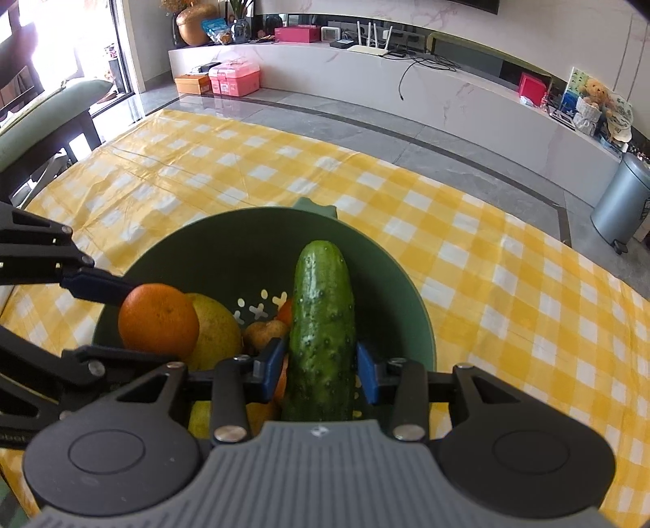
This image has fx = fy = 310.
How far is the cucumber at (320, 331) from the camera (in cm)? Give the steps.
True size ≈ 3.2 cm
Edges: (290, 329), (355, 334)
Size in pixels = √((355 − 290)² + (334 − 329)²) = 65 px
Depth = focal length × true size / size in pixels = 310 × 3.2 / 65 = 15.3 cm
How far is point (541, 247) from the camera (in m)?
0.302
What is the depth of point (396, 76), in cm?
122.7
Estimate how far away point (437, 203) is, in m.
0.338
